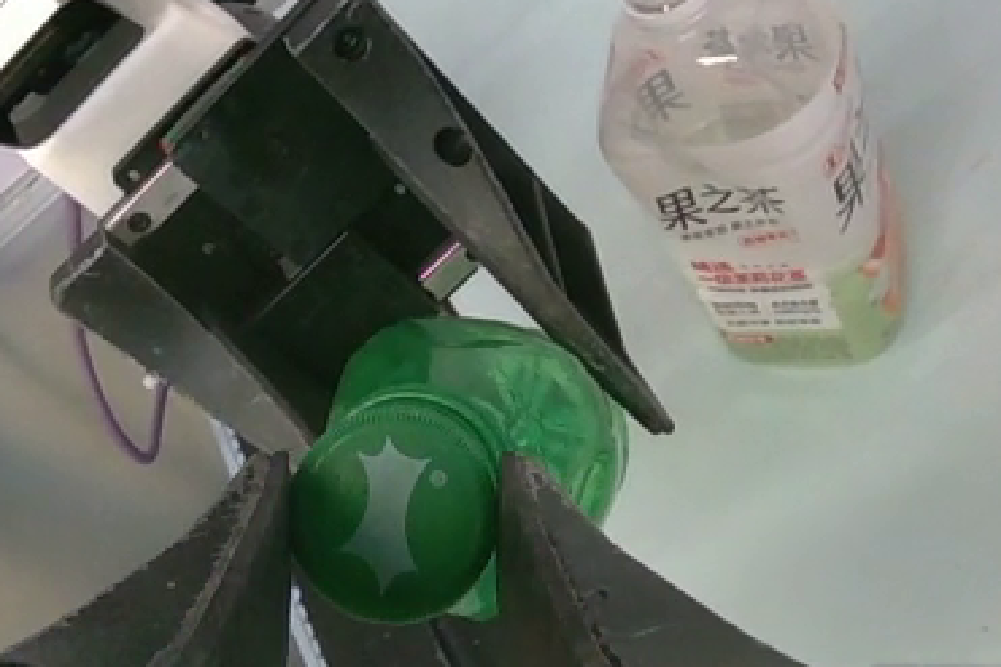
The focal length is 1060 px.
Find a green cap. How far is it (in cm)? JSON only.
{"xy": [397, 484], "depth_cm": 13.4}
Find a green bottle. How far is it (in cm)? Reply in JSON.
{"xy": [443, 395], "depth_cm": 14.7}
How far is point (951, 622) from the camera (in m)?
0.400
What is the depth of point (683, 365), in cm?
50.5
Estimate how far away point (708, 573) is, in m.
0.456
